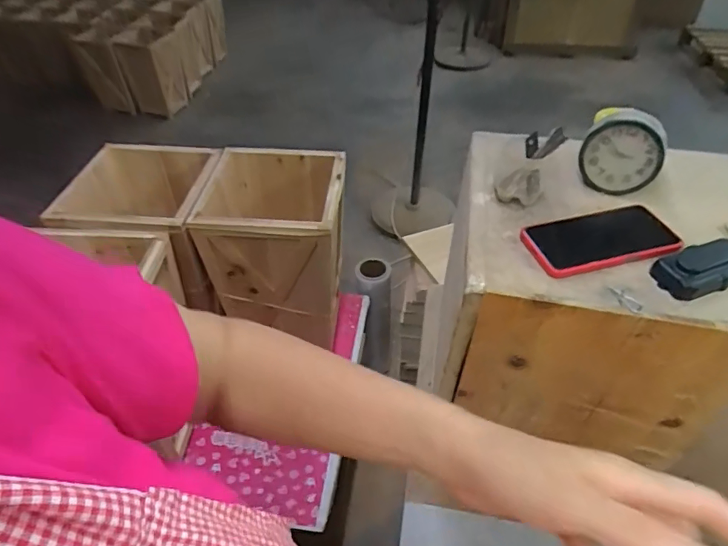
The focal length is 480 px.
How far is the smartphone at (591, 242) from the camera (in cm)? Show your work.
Edges: (532, 255), (669, 228)
Actual size across the view ≈ 15.6 cm
Size in pixels = √((669 − 532)² + (255 − 228)²) = 140 px
Distance from the camera = focal length × actual size ÷ size in pixels = 480 × 15.6 ÷ 140 = 53.5 cm
